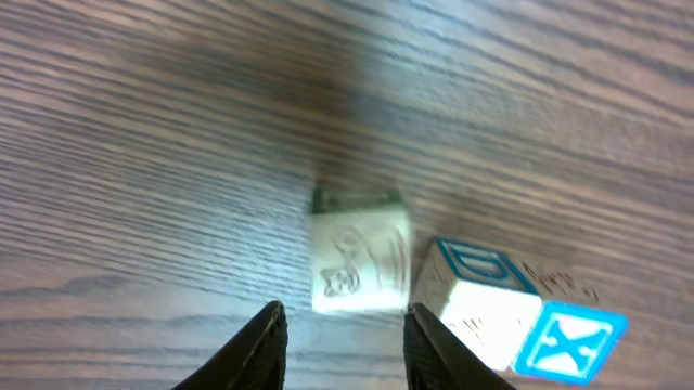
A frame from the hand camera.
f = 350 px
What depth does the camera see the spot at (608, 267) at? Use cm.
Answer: roughly 14.1 centimeters
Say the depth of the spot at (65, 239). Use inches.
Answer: roughly 5.2 inches
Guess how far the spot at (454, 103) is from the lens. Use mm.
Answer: roughly 118 millimeters
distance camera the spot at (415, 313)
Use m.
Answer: roughly 0.085 meters
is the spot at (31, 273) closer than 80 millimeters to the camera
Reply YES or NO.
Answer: NO
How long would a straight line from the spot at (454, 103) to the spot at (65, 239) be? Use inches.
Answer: roughly 6.0 inches
